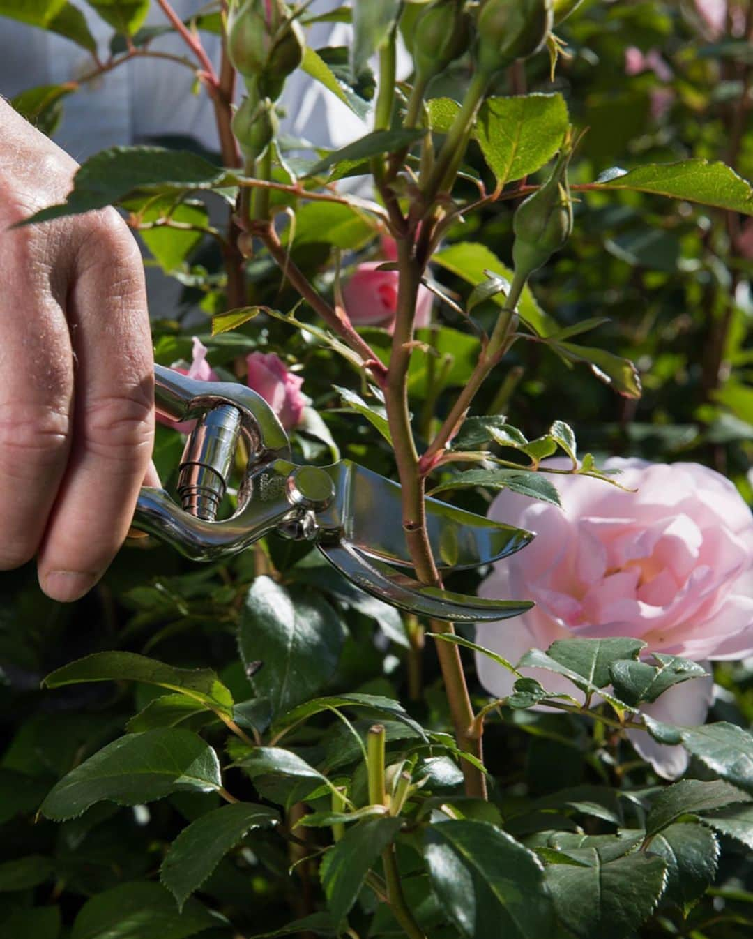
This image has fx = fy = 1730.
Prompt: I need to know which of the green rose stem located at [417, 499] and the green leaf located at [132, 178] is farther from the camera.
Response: the green rose stem

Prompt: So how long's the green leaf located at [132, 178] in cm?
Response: 5.2 cm

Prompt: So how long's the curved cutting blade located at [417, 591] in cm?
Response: 6.5 cm

